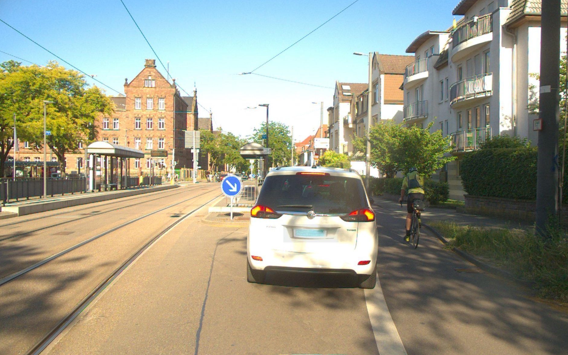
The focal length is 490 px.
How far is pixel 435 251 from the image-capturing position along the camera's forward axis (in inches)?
412

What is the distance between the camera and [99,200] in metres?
25.8

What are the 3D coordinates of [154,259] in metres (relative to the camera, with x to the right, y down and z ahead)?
(-2.34, 1.41, 8.93)

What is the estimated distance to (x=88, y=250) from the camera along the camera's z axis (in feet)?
32.3

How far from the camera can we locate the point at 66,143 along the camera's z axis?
52364 millimetres

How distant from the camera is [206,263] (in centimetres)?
851

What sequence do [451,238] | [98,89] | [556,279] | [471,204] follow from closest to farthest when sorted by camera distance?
[556,279] → [451,238] → [471,204] → [98,89]

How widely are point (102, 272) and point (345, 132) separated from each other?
6086 centimetres

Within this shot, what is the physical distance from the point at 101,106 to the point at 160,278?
2130 inches

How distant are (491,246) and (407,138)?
19.6m

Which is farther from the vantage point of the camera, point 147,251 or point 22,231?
point 22,231

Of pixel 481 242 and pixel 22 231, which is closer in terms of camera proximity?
pixel 481 242

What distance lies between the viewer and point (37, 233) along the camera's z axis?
12.7 metres

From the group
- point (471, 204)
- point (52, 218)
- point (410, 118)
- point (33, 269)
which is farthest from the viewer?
point (410, 118)

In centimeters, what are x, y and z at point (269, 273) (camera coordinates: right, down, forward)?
(-21, 133, 719)

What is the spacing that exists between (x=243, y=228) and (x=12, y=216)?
8679mm

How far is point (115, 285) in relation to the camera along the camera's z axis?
689 cm

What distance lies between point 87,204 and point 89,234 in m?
12.7

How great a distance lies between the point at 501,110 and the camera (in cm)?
2477

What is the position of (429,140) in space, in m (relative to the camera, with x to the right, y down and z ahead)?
(8.56, -2.09, 28.64)

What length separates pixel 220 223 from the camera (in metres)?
14.5

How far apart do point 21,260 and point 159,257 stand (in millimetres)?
2357

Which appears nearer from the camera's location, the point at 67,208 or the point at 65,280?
the point at 65,280
